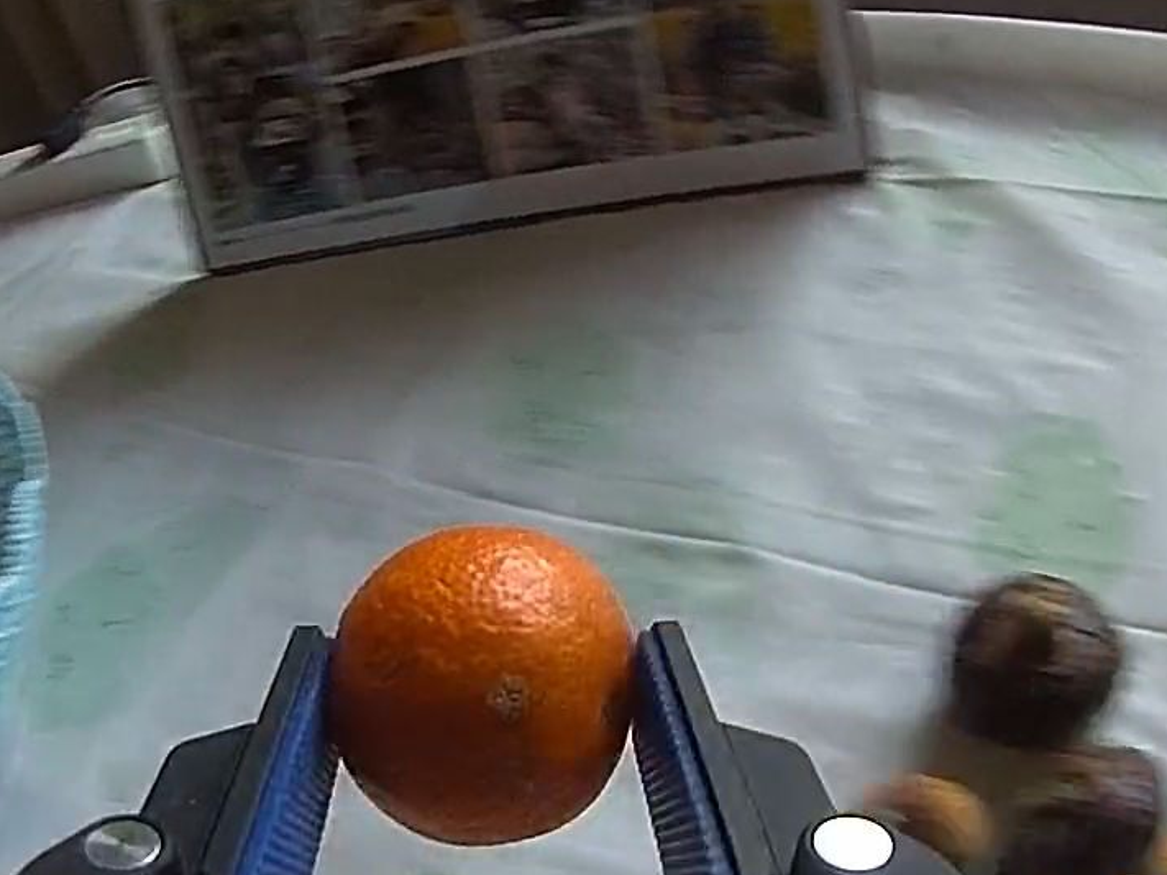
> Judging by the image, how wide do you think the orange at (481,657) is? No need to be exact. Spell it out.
three centimetres
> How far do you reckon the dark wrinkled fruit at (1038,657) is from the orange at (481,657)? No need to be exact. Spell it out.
thirteen centimetres
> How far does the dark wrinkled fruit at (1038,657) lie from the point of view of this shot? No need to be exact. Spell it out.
eighteen centimetres
